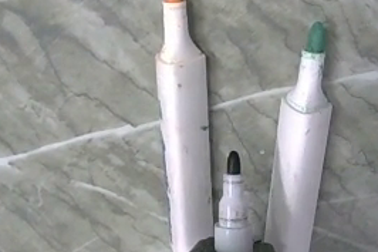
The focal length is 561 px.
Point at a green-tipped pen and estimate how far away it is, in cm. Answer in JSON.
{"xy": [297, 153], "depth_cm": 14.2}
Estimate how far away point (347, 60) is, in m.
0.136
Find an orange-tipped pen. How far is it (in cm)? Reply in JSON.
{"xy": [182, 103], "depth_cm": 13.8}
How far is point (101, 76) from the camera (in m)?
0.149
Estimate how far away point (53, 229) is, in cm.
17.7
